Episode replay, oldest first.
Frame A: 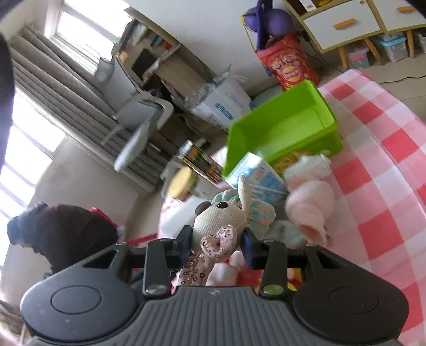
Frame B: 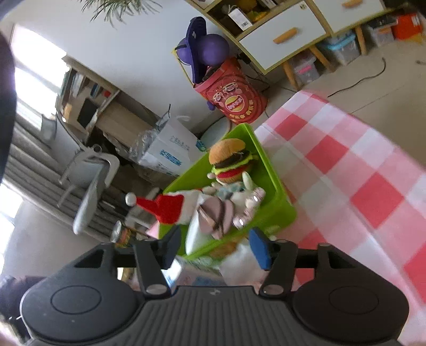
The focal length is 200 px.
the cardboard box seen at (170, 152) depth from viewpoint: 1.103 meters
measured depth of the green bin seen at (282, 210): 0.229 meters
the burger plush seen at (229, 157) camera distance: 0.322 meters
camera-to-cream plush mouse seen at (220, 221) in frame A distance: 0.120 meters
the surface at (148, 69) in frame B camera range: 1.031 meters
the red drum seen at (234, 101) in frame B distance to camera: 0.937 meters
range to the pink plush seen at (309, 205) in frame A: 0.226 meters
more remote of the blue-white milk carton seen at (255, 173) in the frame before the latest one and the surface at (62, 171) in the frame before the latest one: the surface at (62, 171) in the frame before the latest one
